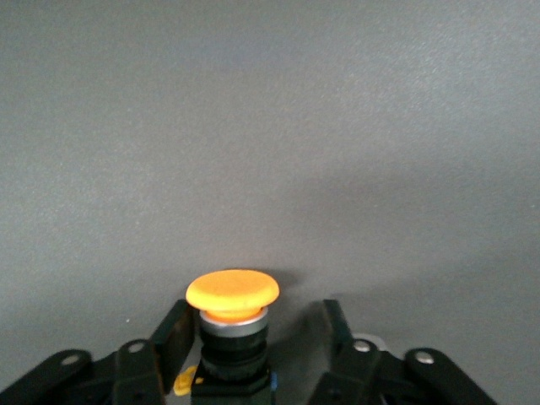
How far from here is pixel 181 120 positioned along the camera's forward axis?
0.16 m

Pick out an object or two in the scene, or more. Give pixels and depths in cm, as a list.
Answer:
- yellow-capped button [232, 291]: 13.5 cm

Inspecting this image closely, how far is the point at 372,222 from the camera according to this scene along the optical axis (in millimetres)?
159

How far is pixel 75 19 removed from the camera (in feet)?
0.50

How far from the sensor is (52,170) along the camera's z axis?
0.16 m

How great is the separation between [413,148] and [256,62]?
0.09 metres

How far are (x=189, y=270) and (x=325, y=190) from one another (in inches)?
3.01

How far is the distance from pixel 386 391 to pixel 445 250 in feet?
0.28

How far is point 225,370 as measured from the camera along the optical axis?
13.1 centimetres

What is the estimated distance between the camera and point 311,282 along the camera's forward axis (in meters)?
0.16

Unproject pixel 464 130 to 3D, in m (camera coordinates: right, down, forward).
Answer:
(0.093, -0.036, 0.158)

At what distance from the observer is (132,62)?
15.5cm

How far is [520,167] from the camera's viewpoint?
15.8 centimetres

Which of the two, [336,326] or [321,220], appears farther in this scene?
[321,220]

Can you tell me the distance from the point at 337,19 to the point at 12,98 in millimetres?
160

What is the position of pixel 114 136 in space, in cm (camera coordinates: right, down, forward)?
(-7.6, -3.2, 15.6)

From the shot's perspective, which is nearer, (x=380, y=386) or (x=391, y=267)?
(x=380, y=386)

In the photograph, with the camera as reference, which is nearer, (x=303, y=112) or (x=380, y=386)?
(x=380, y=386)
